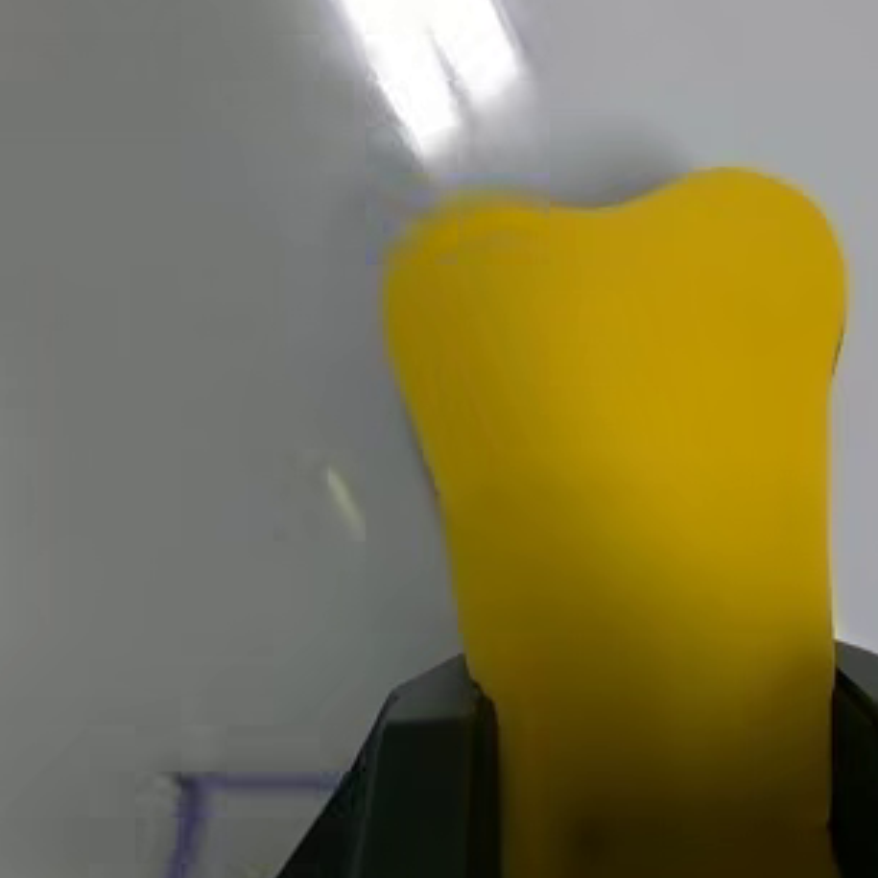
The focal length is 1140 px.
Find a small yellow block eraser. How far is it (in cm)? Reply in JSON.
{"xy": [611, 369], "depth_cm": 8.1}
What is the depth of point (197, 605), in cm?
10.8
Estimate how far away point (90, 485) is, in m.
0.10
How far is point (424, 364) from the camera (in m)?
0.08
